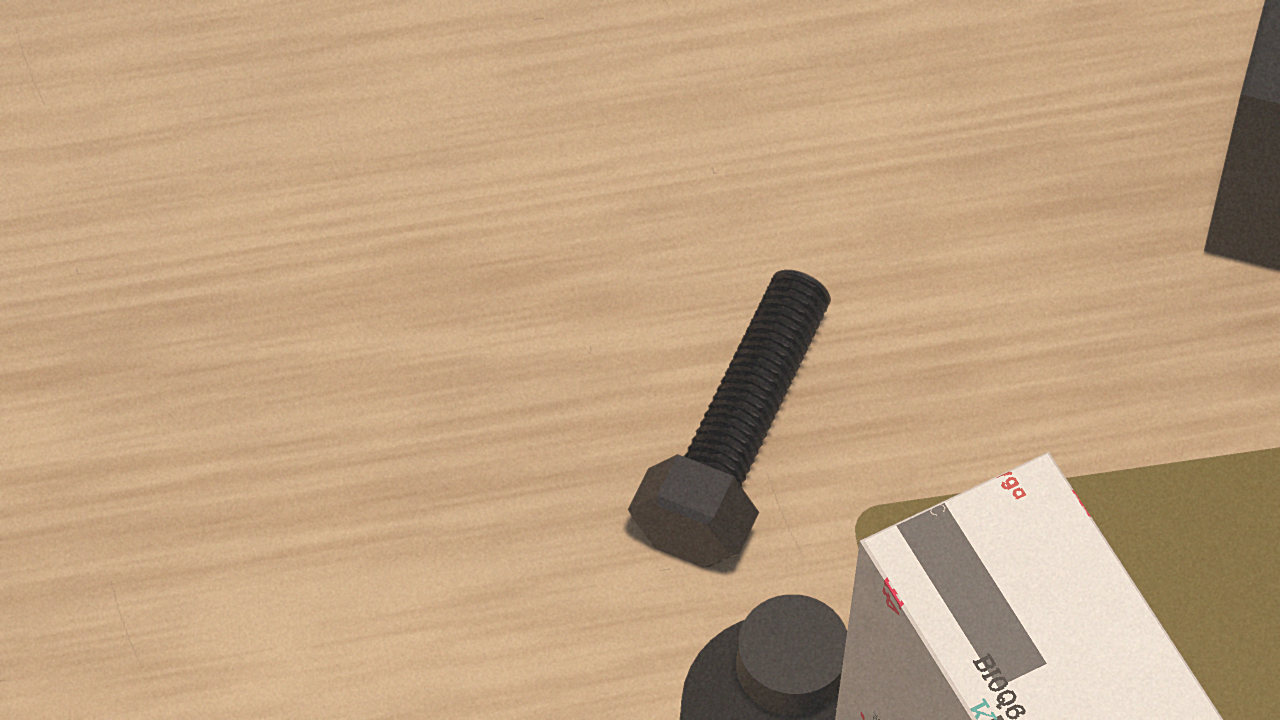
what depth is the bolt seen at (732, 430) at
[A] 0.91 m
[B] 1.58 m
B
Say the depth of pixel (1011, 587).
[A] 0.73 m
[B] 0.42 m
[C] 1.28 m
C
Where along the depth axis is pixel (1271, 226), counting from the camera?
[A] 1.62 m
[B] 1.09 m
A
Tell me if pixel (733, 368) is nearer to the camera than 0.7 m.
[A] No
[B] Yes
A
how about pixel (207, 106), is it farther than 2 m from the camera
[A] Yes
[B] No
B
